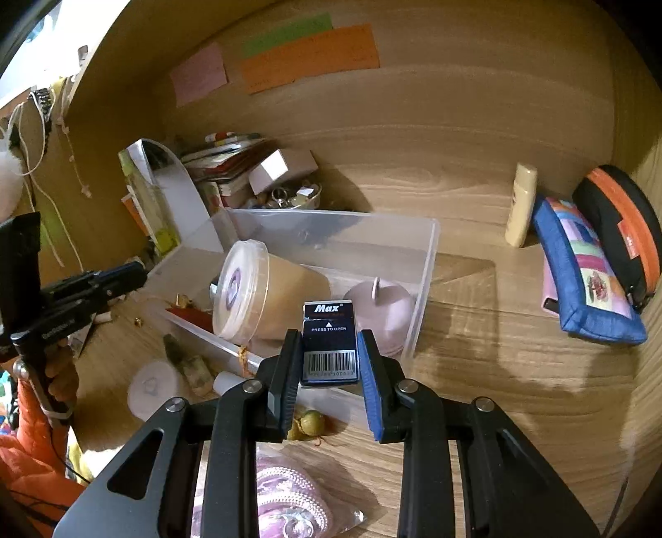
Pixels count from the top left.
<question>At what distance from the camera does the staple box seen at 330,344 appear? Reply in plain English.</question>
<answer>It's roughly 116 millimeters from the lens.</answer>
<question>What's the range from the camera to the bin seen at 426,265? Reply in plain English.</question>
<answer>160 millimeters, roughly.</answer>
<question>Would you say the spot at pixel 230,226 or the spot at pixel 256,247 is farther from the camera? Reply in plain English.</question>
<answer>That would be the spot at pixel 230,226.</answer>
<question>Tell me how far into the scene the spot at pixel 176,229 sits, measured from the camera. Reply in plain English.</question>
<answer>About 399 millimeters.</answer>
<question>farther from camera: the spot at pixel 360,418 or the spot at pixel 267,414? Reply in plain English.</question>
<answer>That would be the spot at pixel 360,418.</answer>
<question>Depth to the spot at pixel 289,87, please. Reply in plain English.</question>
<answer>Somewhere near 283 millimeters.</answer>
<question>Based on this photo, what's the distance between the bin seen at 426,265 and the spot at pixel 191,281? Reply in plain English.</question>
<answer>They're about 251 millimeters apart.</answer>
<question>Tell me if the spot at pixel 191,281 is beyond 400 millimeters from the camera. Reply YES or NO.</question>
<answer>NO.</answer>
